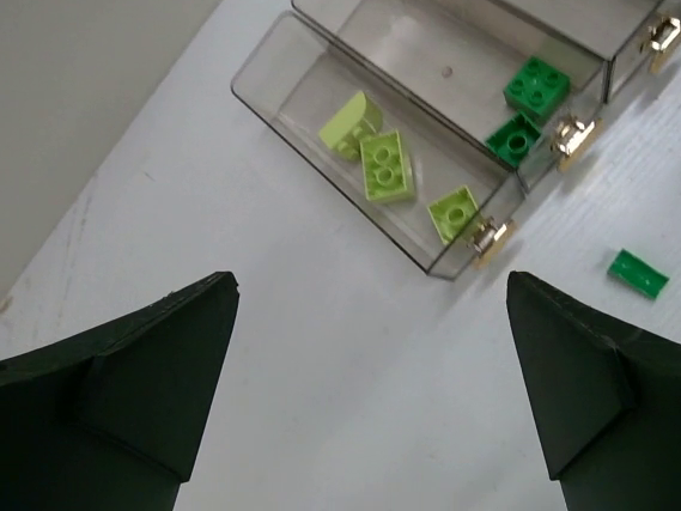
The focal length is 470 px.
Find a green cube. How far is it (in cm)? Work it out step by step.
Position in the image: (450, 212)
Endpoints: (435, 226), (477, 203)
Apparent size = sqrt((477 - 435)^2 + (226 - 203)^2) = 48 px
True size: about 3.3 cm
Distance = focal length * true size / apparent size = 470 * 3.3 / 48 = 32.3 cm
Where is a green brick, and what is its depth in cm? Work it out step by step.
Position in the image: (539, 89)
Endpoints: (524, 110), (551, 67)
Apparent size = sqrt((551 - 524)^2 + (110 - 67)^2) = 51 px
True size: about 3.4 cm
Distance = focal length * true size / apparent size = 470 * 3.4 / 51 = 31.3 cm
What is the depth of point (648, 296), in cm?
28.3
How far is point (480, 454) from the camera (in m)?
0.31
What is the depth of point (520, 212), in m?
0.33
